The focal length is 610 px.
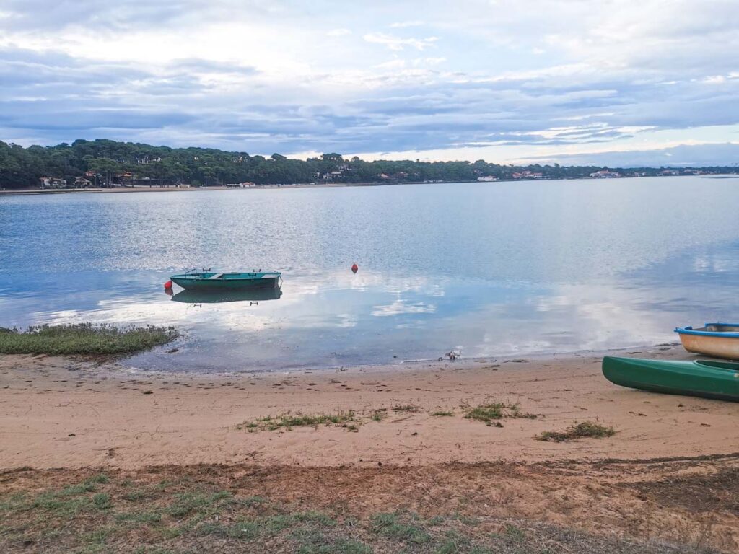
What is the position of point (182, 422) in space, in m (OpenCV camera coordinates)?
(-3.23, 2.52, 10.59)

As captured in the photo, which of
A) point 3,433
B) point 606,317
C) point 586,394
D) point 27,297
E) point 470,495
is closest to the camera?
point 470,495

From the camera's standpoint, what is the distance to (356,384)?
45.7 feet

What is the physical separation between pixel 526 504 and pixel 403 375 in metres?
8.10

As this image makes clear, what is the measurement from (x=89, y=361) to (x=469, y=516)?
12.8 meters

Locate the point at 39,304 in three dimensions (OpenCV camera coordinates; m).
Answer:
(-13.62, 1.12, 25.23)

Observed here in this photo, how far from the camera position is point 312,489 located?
24.3 ft

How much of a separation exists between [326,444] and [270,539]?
322 centimetres

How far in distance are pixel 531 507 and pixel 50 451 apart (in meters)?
6.88

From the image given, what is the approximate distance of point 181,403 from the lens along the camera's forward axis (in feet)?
39.8

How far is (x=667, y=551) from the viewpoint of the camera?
19.0ft

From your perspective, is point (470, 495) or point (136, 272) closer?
point (470, 495)

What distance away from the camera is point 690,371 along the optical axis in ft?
38.2

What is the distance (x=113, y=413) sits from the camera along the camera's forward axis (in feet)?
37.1

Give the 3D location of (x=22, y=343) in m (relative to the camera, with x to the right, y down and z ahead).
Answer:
(-9.74, 1.85, 17.17)

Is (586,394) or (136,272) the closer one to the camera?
(586,394)

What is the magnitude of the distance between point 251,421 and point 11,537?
15.7 feet

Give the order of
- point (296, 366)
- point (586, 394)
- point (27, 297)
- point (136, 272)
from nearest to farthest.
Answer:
point (586, 394) → point (296, 366) → point (27, 297) → point (136, 272)

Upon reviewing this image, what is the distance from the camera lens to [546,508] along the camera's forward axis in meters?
6.66

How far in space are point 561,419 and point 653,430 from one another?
1.45 meters

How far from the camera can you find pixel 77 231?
57.7m

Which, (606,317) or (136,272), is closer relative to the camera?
(606,317)

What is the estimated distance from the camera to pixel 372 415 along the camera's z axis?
10773mm
